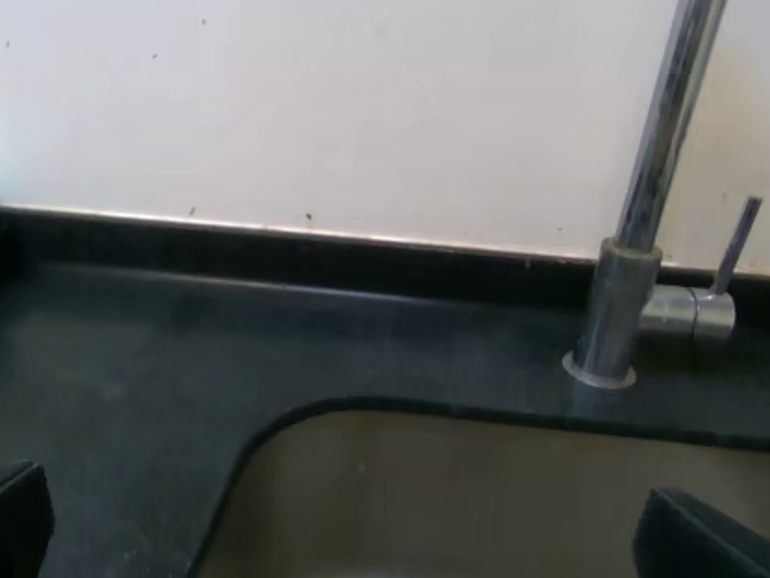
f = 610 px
To be level with the faucet, the gripper must still advance 27 cm.
To bring the tool in line with the faucet, nudge it right.
